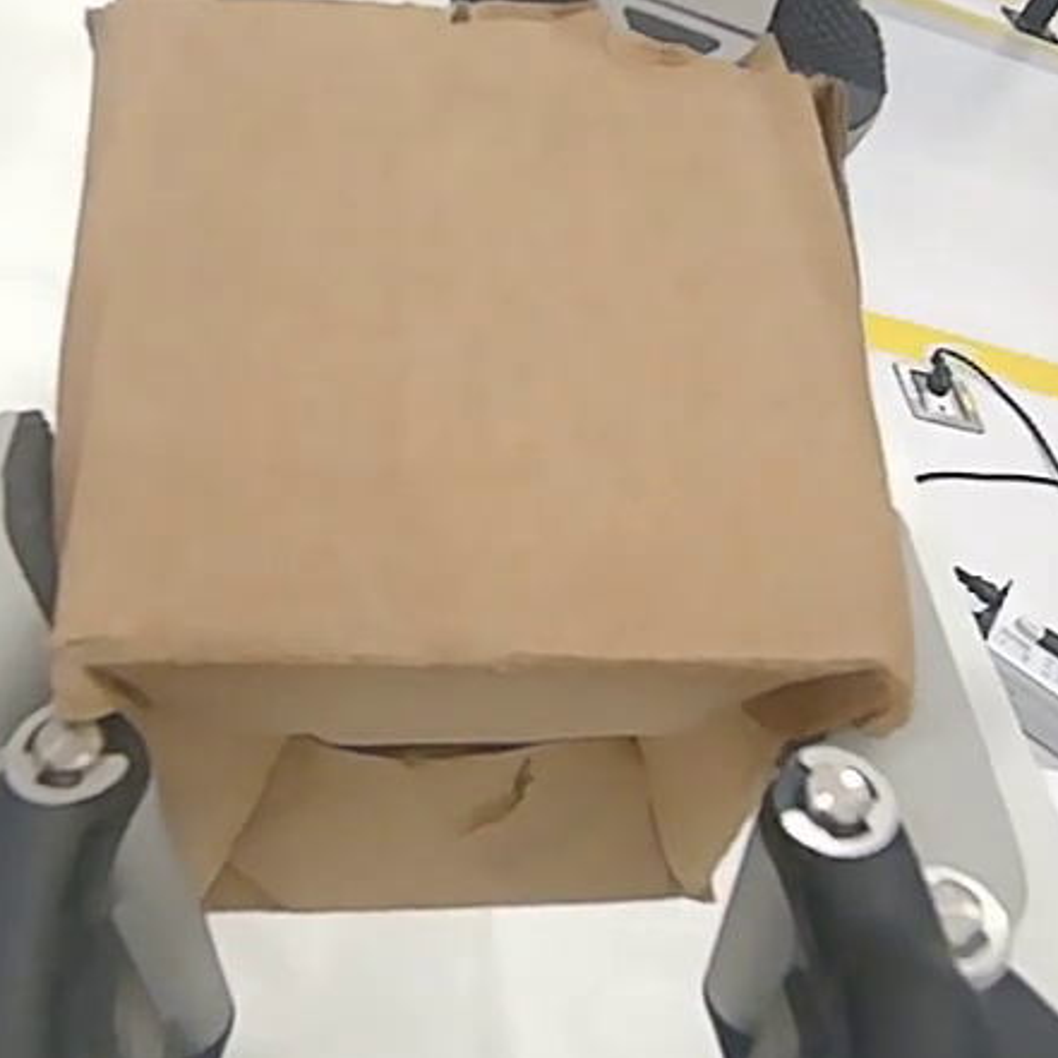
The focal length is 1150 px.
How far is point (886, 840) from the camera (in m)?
0.09
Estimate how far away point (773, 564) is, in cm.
9.9
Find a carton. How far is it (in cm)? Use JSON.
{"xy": [459, 363], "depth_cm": 10.4}
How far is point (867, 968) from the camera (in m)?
0.08
